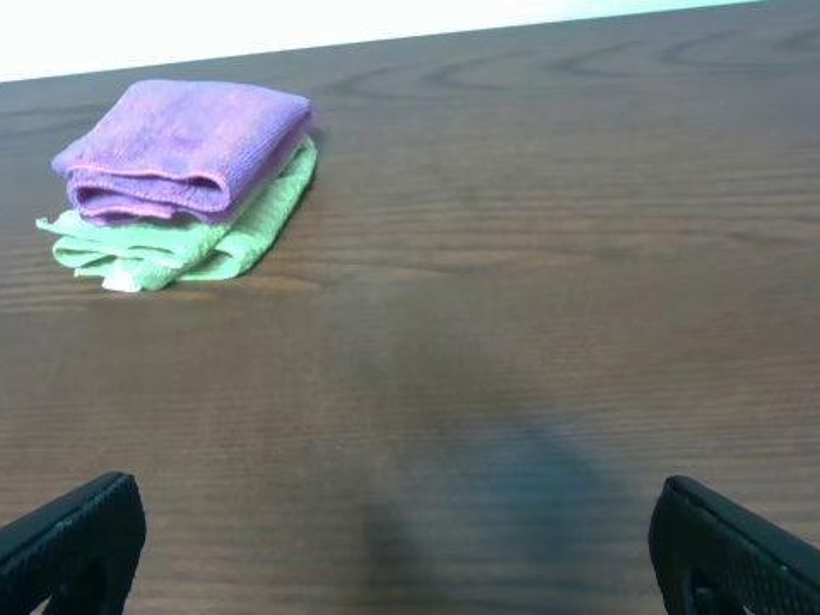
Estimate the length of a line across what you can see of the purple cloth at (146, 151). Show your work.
Real size ≈ 13.6 cm
Edge pixels: (58, 155), (292, 147)
Size in pixels = √((292 - 58)² + (155 - 147)²) = 234 px
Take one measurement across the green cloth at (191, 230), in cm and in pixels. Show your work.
Real size ≈ 14.5 cm
Edge pixels: (73, 267), (300, 197)
Size in pixels = √((300 - 73)² + (267 - 197)²) = 238 px
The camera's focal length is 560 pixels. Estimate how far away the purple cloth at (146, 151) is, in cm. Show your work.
Depth = focal length × real size / size in pixels = 560 × 13.6 / 234 = 32.5 cm
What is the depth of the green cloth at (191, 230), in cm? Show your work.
Depth = focal length × real size / size in pixels = 560 × 14.5 / 238 = 34.1 cm
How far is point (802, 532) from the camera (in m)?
0.206
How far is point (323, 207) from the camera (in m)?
0.371
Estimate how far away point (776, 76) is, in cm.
43.9
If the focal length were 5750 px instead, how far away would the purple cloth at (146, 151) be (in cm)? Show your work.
Depth = focal length × real size / size in pixels = 5750 × 13.6 / 234 = 334.2 cm
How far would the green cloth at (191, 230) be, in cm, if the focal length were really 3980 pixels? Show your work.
Depth = focal length × real size / size in pixels = 3980 × 14.5 / 238 = 242.5 cm
